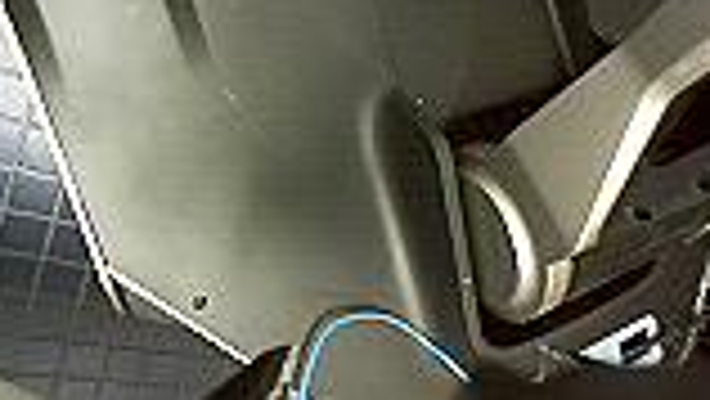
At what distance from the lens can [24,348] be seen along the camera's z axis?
0.493m

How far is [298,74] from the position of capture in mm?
274

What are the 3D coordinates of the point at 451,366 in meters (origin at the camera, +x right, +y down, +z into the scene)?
(0.076, 0.132, 0.318)

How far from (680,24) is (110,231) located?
301mm

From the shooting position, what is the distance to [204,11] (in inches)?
9.99

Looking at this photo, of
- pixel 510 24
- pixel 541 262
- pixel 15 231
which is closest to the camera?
pixel 541 262

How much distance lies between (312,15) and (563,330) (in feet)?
1.018

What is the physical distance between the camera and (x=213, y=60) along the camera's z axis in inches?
10.10

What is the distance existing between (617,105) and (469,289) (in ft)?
0.498

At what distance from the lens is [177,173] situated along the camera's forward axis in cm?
25.2

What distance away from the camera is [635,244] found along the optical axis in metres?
0.258

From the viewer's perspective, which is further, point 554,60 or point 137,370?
point 137,370

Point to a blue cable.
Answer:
(361,316)

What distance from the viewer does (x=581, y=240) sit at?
21.0cm

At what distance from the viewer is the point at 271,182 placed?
27.0 centimetres

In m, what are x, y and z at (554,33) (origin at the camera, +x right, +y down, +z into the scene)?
(0.182, -0.152, 0.372)

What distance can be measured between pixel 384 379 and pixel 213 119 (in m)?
0.225

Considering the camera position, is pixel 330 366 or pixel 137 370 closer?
pixel 330 366
